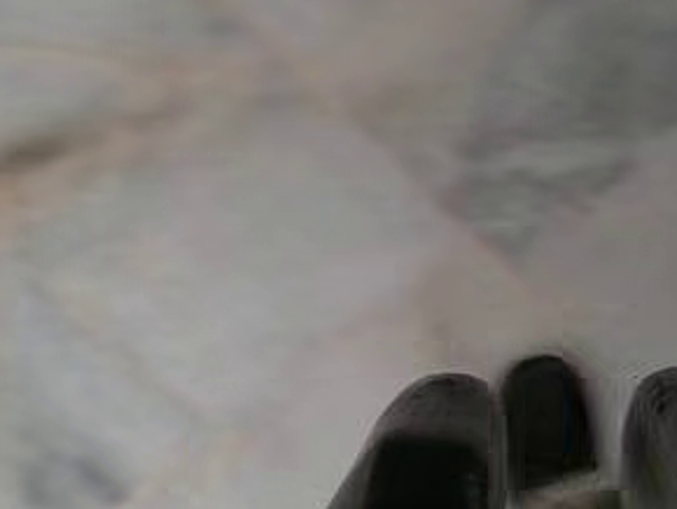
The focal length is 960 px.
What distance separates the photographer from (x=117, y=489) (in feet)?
2.272

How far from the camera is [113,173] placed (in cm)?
73.4

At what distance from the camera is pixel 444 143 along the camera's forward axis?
68.0cm

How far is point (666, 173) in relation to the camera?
2.132 feet

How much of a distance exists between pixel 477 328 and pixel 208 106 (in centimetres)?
25.4

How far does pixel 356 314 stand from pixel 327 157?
11.4cm

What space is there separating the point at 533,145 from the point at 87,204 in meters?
0.327

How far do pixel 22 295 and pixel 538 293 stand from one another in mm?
373

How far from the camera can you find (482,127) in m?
0.677

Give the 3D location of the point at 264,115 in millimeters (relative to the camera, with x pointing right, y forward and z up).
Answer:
(-50, 711, 98)

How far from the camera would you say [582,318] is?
64.5 cm

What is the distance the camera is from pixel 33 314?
2.381 feet

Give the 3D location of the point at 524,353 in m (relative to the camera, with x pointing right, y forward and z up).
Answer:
(0.129, 0.649, -0.069)

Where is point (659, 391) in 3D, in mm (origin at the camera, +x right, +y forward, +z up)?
(35, 100, -15)

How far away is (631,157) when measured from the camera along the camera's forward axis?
25.77 inches

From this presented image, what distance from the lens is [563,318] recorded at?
0.647 meters

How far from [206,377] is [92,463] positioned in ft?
0.335

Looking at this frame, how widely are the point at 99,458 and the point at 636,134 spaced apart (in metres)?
0.445
